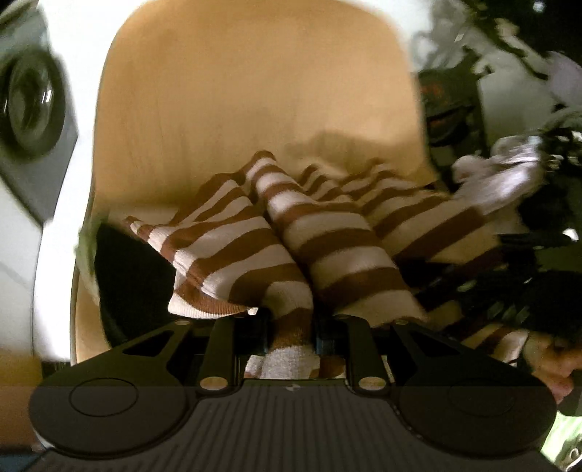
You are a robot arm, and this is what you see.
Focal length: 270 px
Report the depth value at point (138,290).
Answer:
Its depth is about 18.7 centimetres.
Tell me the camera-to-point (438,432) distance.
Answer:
Close to 3.9 centimetres.
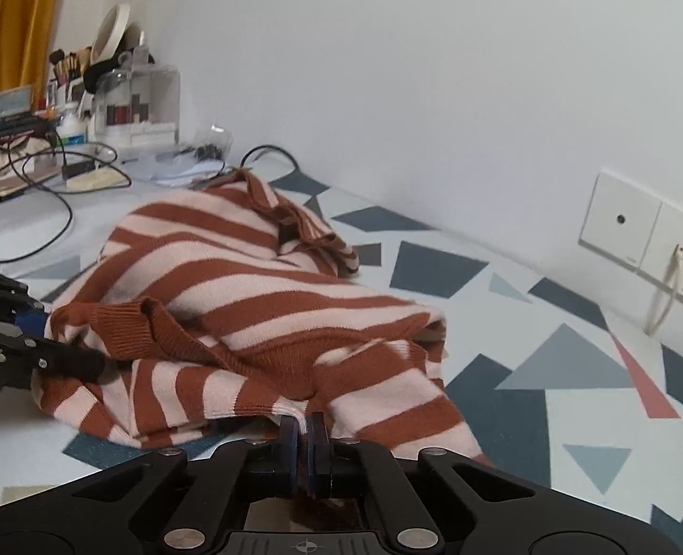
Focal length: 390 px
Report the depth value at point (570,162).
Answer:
Its depth is about 41.6 centimetres.
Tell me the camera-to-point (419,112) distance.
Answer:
Close to 53.3 centimetres.
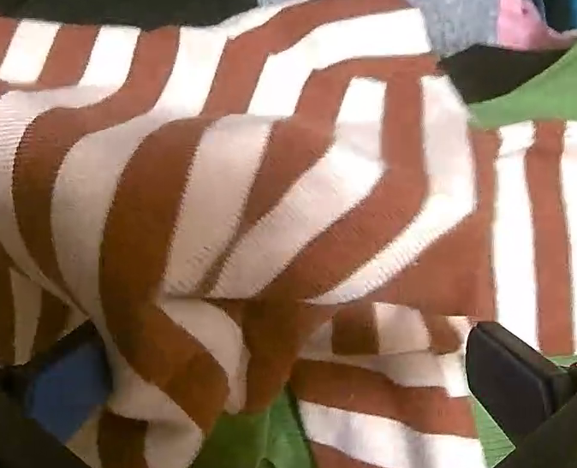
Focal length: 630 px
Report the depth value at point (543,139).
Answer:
Its depth is about 23.5 centimetres.
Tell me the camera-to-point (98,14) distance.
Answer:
Close to 25.6 centimetres.
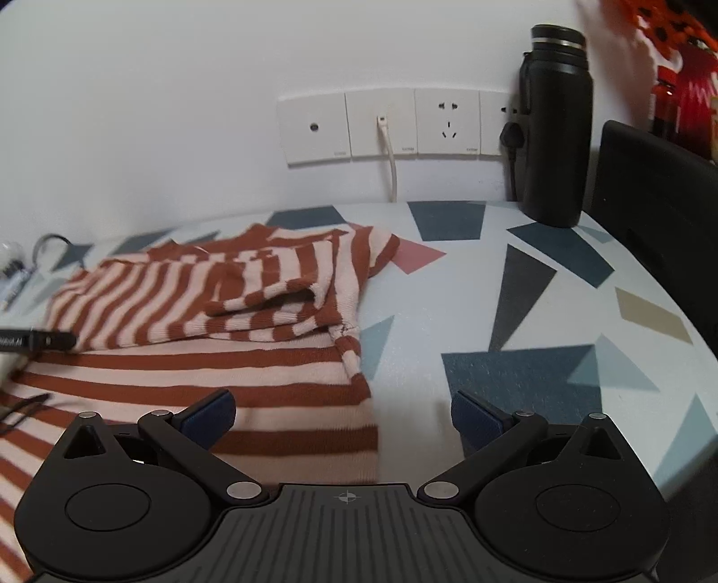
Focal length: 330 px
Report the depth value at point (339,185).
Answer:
Its depth is about 43.4 centimetres.
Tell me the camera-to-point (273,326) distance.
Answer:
Close to 23.3 centimetres.
